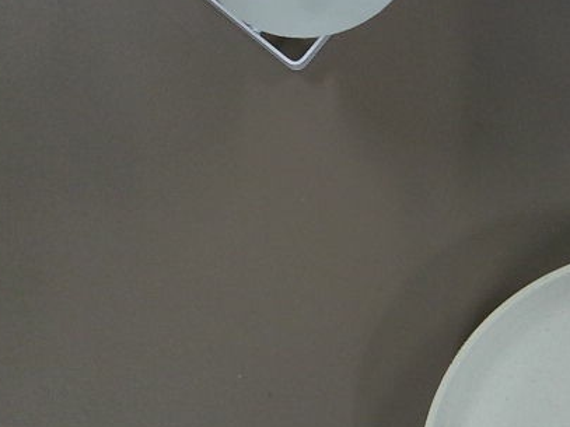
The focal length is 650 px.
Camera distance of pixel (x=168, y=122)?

~0.306 m.

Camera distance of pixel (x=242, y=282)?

~0.306 m.

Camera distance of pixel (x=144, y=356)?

~0.310 m.

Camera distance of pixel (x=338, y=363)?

~0.304 m.

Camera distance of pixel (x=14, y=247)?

~0.313 m.

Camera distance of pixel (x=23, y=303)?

~0.314 m.

